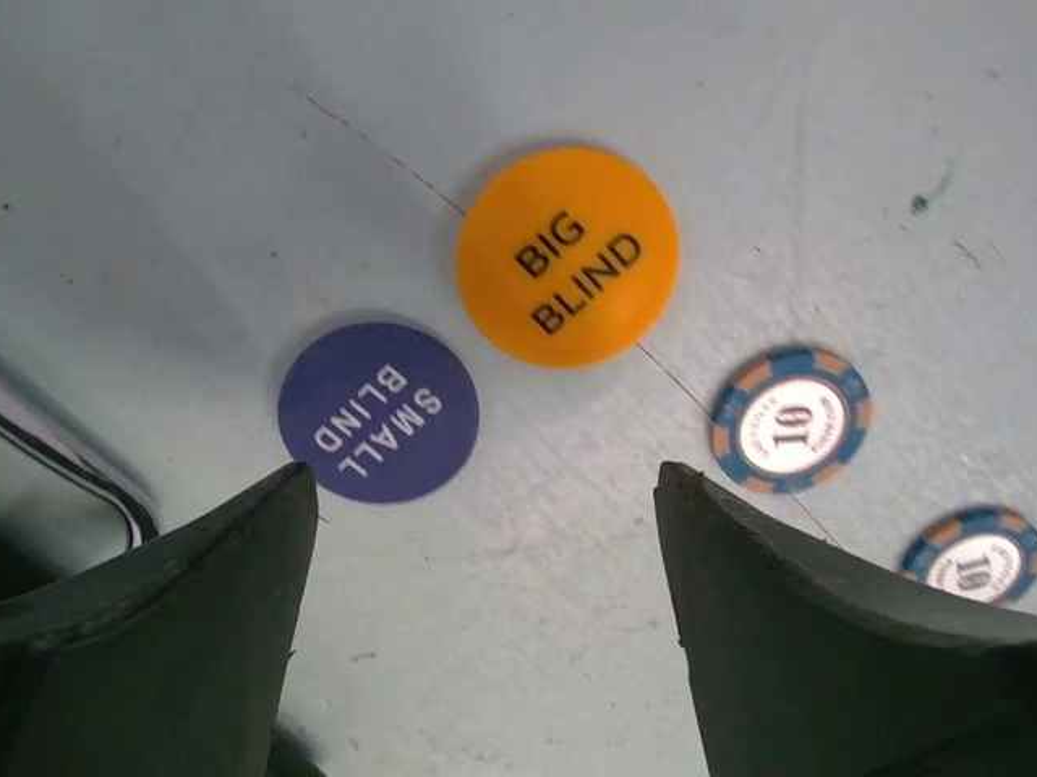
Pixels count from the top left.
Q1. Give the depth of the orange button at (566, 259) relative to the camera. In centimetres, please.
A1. 15.2 cm from the camera.

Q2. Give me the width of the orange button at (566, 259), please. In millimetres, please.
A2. Approximately 48 mm.

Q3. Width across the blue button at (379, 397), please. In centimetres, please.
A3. 4.8 cm

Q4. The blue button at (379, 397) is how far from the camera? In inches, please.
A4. It's about 6.5 in away.

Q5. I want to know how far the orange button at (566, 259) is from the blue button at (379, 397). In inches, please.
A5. Roughly 2.1 in.

